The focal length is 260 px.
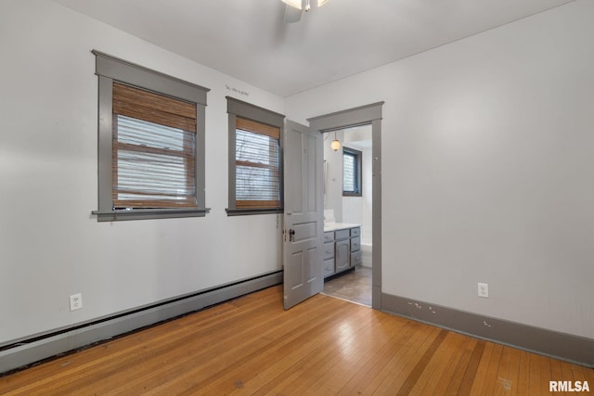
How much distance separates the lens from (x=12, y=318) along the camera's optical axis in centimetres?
193

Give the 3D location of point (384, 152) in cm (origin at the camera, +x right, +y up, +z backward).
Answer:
(103, 53, -303)

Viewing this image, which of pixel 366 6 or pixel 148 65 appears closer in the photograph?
pixel 366 6

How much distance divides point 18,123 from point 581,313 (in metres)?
4.63

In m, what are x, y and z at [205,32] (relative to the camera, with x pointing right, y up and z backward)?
(-0.88, 1.60, -2.49)

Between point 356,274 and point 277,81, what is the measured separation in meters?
3.40

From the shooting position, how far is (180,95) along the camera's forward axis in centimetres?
287

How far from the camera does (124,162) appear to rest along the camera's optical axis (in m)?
2.49

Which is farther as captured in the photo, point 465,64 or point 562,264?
point 465,64

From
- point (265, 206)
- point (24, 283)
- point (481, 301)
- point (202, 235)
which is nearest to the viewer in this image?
point (24, 283)

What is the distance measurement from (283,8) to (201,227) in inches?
93.2

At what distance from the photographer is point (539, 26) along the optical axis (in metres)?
2.20

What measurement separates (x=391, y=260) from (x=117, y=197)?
115 inches

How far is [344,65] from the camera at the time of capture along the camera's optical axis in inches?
120

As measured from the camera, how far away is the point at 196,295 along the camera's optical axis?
3012mm

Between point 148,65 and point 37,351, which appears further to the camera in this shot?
point 148,65

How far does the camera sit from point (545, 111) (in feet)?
7.16

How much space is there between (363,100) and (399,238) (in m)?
1.73

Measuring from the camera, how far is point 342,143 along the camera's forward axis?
5438 mm

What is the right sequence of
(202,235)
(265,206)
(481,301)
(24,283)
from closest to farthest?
(24,283), (481,301), (202,235), (265,206)

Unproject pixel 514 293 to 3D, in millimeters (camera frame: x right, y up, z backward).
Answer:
(1939, -852, -2299)

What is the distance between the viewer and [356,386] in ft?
5.87

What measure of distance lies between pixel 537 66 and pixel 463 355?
99.8 inches
